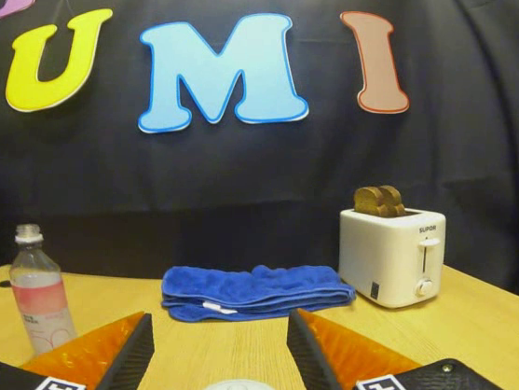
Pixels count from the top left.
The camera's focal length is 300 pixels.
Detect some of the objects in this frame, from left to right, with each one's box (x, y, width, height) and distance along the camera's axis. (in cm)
1. colorful letter cutout: [5, 8, 108, 104]; 63.4 cm
2. plastic bottle: [9, 224, 67, 131]; 24.9 cm
3. colorful letter cutout: [138, 13, 170, 120]; 62.5 cm
4. blue towel: [162, 265, 193, 57]; 48.3 cm
5. white toaster: [339, 209, 106, 99]; 38.2 cm
6. colorful letter cutout: [340, 11, 69, 103]; 61.8 cm

